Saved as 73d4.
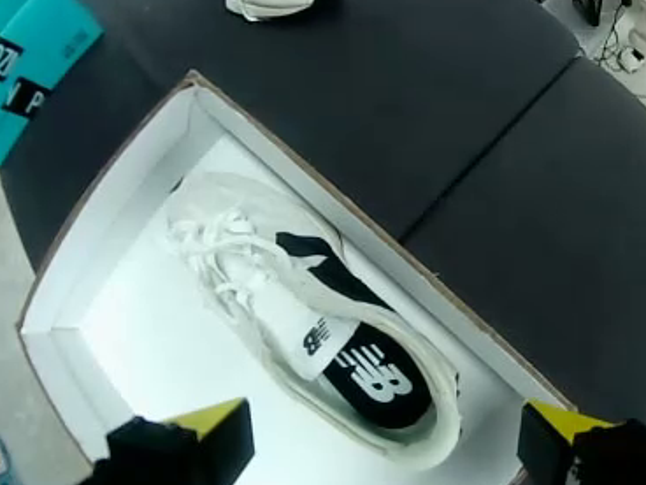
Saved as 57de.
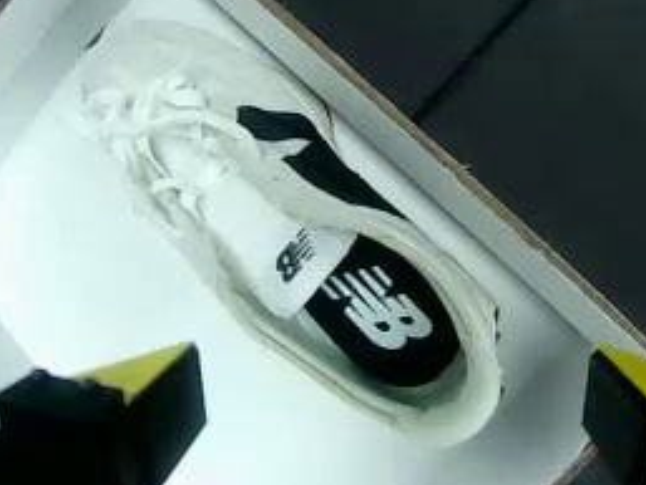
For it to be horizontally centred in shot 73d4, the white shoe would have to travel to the left.
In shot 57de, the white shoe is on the left.
